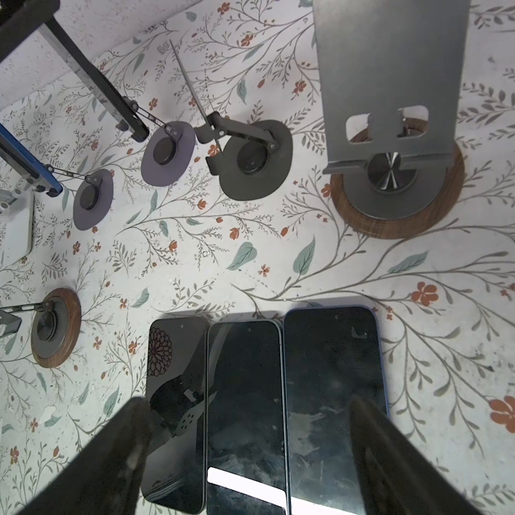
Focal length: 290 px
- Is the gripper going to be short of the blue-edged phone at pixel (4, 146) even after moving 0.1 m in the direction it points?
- Yes
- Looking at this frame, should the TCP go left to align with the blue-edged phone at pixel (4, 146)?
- Yes
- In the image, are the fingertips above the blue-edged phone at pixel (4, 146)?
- No
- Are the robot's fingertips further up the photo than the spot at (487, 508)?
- Yes
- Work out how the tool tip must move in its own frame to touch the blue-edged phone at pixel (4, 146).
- Left: 0.259 m, then up: 0.045 m, then forward: 0.251 m
